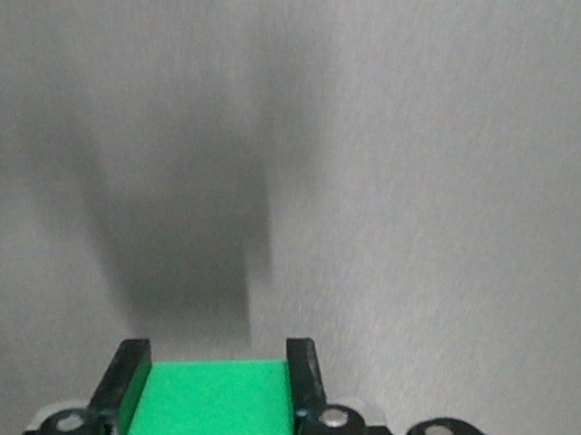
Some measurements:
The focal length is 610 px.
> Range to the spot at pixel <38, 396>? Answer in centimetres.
19.7 cm
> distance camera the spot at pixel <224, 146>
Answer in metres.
0.177 m
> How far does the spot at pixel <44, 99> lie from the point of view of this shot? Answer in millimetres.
170 mm
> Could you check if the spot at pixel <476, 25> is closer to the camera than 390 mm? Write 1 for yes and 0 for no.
1
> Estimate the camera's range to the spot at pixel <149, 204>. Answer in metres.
0.181 m
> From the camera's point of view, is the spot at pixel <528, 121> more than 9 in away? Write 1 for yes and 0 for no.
0
